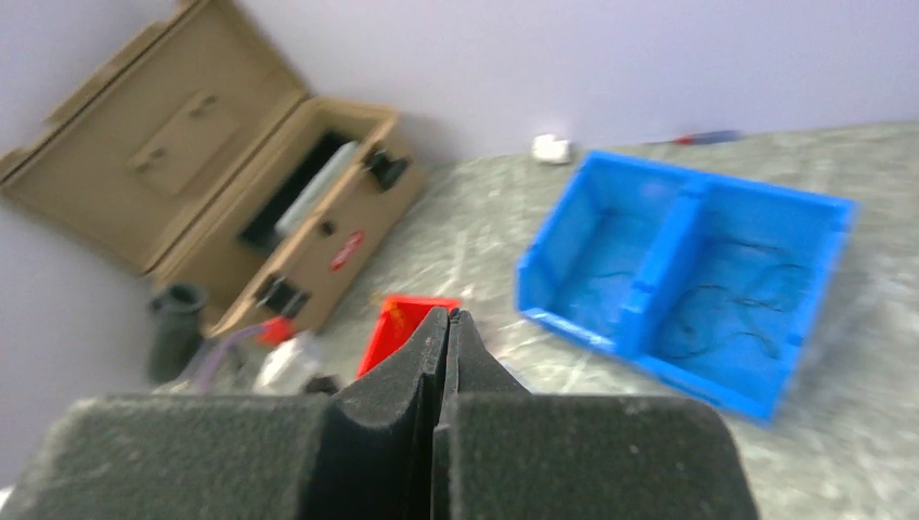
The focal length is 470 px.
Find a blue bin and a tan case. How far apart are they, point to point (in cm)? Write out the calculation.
Blue bin: pixel (677, 262), depth: about 55.3 cm
Tan case: pixel (177, 141), depth: about 76.8 cm
Gap in the image plane: about 75.3 cm
Depth gap = 76.8 - 55.3 = 21.5 cm
Straight-line distance = sqrt(gap in the image plane^2 + depth gap^2) = sqrt(75.3^2 + 21.5^2) = 78.3 cm
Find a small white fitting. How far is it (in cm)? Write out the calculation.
Position in the image: (549, 146)
Edge pixels: (531, 149), (569, 149)
Size in pixels = 569 - 531 = 38 px
Physical size: about 6.8 cm
Depth = focal length * physical size / size in pixels = 470 * 6.8 / 38 = 84.1 cm
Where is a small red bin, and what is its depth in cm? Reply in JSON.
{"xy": [403, 309], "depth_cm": 69.7}
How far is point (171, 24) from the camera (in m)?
0.711
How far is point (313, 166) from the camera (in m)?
0.895
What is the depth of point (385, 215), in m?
0.843
